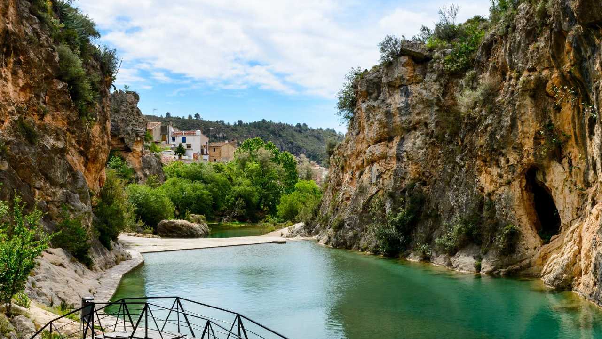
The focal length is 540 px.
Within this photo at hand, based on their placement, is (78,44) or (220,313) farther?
(78,44)

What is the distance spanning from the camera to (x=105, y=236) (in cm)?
2905

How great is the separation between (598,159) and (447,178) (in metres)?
13.0

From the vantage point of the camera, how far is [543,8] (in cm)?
2470

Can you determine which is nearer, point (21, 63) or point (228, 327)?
point (228, 327)

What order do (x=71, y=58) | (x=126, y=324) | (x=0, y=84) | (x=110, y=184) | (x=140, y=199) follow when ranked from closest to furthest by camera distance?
(x=126, y=324) < (x=0, y=84) < (x=71, y=58) < (x=110, y=184) < (x=140, y=199)

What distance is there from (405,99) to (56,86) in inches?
898

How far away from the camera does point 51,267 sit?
18.8 meters

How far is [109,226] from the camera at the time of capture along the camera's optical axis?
96.8 ft

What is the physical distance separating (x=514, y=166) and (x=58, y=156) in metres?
21.9

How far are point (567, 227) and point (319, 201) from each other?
105ft

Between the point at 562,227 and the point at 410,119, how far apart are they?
15376 mm

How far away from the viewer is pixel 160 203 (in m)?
53.9

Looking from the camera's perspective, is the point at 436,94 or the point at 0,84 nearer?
the point at 0,84

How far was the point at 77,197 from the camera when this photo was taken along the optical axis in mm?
25231

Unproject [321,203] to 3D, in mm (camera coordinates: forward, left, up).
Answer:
(52753, -2100, -3320)

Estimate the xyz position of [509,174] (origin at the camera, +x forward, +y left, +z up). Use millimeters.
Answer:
(27878, -11010, -283)

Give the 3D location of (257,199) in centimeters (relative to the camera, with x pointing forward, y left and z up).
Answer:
(7209, 568, -402)

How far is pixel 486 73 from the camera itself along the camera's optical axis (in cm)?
3125

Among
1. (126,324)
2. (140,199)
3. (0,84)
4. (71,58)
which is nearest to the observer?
(126,324)

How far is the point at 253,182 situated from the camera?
74.3 metres

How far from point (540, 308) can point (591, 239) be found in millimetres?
3771

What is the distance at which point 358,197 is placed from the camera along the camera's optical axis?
41.5 meters
